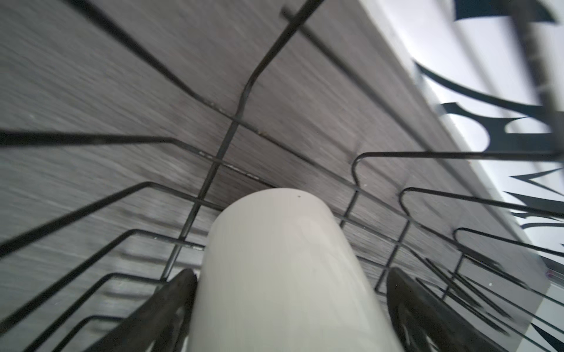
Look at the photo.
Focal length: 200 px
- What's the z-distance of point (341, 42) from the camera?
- Close to 15.8 cm.
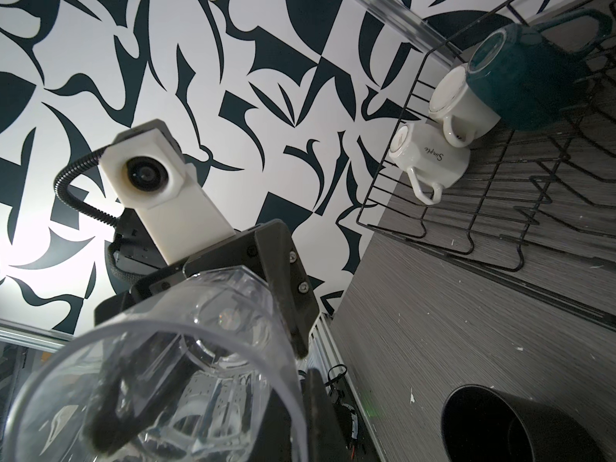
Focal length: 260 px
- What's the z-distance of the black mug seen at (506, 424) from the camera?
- Close to 28.3 cm.
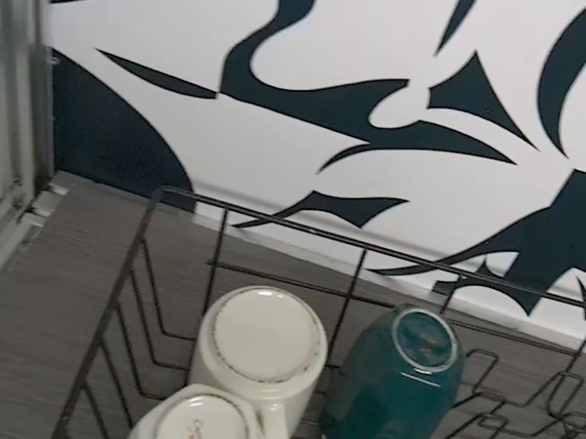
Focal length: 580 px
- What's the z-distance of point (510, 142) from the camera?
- Close to 51.0 cm.
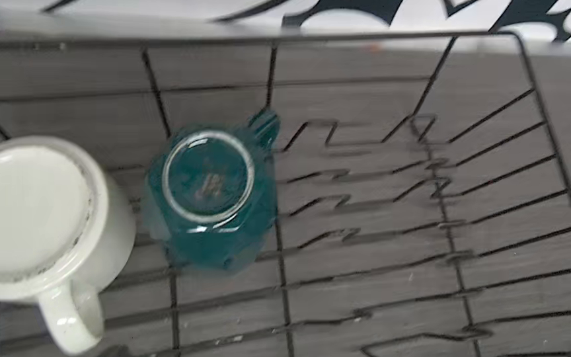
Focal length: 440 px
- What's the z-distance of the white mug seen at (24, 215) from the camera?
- Close to 25.6 cm.
